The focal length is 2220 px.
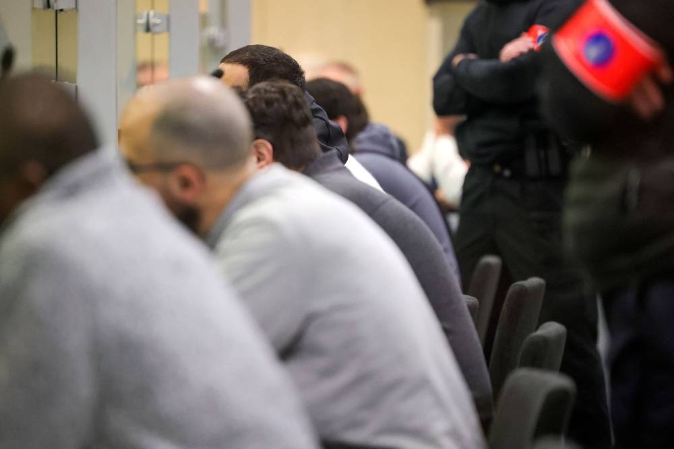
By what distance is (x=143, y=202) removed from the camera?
2.99m

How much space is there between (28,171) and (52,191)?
6 centimetres

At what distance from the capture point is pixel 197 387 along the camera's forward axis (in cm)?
286

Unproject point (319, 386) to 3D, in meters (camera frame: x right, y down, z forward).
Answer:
(-0.03, 0.26, 3.54)

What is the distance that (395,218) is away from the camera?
4.89 metres

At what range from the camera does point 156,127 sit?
11.8 ft

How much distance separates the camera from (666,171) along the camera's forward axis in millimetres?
3320

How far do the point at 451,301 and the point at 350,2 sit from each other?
12.4m

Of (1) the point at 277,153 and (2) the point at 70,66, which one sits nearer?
(1) the point at 277,153

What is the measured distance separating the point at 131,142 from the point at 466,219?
4.15m

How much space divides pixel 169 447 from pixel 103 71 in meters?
3.84

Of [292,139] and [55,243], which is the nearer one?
[55,243]

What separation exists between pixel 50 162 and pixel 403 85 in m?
15.4

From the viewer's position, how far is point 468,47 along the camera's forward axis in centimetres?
801

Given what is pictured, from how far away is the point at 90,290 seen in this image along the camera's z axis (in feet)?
9.05

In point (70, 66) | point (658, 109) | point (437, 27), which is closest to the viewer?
point (658, 109)

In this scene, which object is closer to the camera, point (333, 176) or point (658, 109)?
point (658, 109)

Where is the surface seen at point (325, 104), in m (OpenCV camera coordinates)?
(-0.04, -0.43, 7.93)

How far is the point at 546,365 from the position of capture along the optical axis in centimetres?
451

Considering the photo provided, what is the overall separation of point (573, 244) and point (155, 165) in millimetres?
693

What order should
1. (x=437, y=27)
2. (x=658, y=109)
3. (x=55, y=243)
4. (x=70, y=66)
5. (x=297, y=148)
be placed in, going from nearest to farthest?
(x=55, y=243) < (x=658, y=109) < (x=297, y=148) < (x=70, y=66) < (x=437, y=27)

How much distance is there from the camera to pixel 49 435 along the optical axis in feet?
9.22

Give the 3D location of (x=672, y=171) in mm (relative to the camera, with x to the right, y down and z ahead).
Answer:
(502, -79, 3316)
